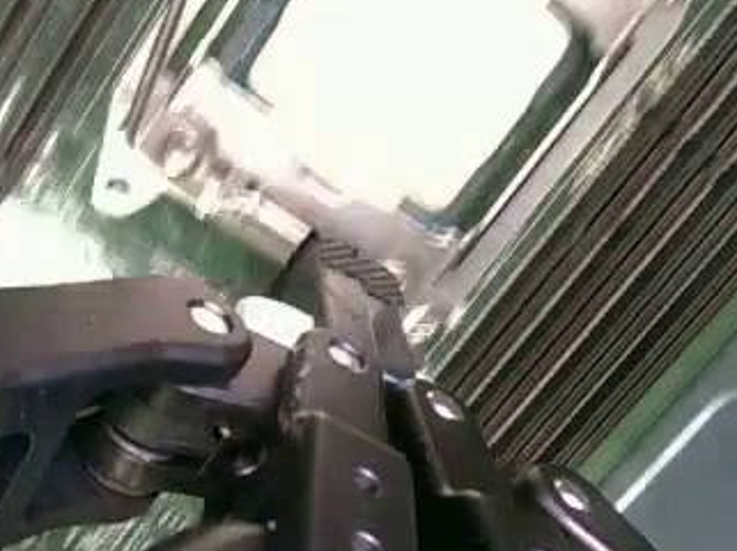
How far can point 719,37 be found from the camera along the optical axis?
0.570 ft

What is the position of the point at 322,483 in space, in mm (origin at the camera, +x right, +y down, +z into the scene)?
(-5, 21, 91)

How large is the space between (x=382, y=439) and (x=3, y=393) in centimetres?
4.9

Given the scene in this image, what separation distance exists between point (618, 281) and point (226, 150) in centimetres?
8.1

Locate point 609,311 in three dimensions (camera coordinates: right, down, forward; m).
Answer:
(0.048, 0.007, 0.187)

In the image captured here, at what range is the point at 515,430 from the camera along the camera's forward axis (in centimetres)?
19.1

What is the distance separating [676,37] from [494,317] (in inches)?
2.36

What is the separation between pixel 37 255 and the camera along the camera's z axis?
166 millimetres

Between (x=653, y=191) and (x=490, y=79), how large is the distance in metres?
0.042

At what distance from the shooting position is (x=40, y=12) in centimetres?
15.1

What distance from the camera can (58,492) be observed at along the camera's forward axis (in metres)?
0.104

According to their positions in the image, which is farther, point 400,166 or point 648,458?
point 648,458

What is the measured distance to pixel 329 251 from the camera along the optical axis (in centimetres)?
16.2

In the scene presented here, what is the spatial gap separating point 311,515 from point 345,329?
0.061 metres

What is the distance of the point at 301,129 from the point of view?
0.160 m

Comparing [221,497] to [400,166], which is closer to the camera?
[221,497]

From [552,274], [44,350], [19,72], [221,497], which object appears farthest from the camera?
[552,274]

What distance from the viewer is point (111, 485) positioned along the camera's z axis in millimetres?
108

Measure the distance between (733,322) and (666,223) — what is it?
0.028m

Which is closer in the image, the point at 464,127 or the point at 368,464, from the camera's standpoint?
the point at 368,464

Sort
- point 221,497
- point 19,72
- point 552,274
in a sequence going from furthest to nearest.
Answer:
point 552,274 > point 19,72 > point 221,497

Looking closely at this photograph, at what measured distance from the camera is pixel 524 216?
177 millimetres

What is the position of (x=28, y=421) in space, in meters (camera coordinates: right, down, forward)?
(-0.035, 0.015, 0.089)
